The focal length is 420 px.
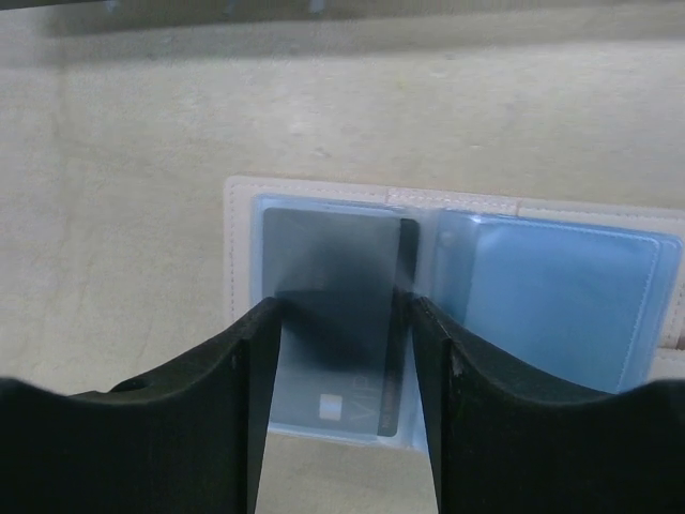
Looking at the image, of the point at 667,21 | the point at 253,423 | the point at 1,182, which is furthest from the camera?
the point at 1,182

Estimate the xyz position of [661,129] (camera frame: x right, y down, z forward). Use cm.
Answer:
(9.5, -4.1, 12.6)

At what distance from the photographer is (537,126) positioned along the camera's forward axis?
131mm

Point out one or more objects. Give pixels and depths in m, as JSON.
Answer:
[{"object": "dark grey card", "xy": [332, 252], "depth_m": 0.148}, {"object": "opened tan leather-like card holder", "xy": [557, 284], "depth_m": 0.135}]

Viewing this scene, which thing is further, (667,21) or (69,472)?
(667,21)

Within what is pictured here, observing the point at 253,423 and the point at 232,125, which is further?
the point at 232,125

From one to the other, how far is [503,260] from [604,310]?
36mm

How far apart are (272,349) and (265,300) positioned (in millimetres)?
43

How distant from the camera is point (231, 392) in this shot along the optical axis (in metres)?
0.070

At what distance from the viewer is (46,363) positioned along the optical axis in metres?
0.188

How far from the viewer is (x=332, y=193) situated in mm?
147

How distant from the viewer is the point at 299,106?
14.1 centimetres

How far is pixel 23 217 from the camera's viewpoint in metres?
0.169

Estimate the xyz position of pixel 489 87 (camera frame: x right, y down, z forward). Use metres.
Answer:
(0.044, -0.055, 0.130)

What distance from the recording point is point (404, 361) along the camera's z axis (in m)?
0.155

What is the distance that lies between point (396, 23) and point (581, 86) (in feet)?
0.196

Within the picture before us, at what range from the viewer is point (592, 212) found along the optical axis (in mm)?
135

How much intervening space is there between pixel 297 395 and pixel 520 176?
11.4 centimetres
